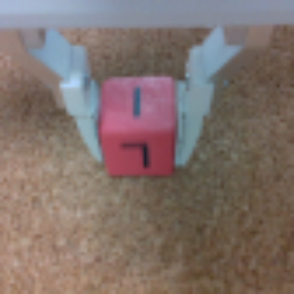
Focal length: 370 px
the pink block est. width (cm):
3
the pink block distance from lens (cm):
17
